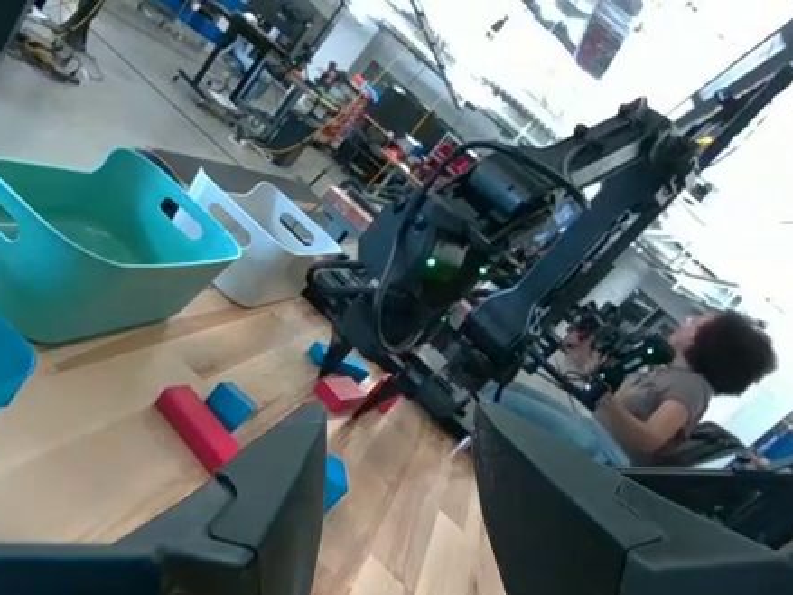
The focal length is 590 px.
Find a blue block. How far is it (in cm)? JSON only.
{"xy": [230, 404], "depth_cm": 41.3}
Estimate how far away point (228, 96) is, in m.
5.496
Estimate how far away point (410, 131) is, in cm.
465.1
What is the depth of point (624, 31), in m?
4.153
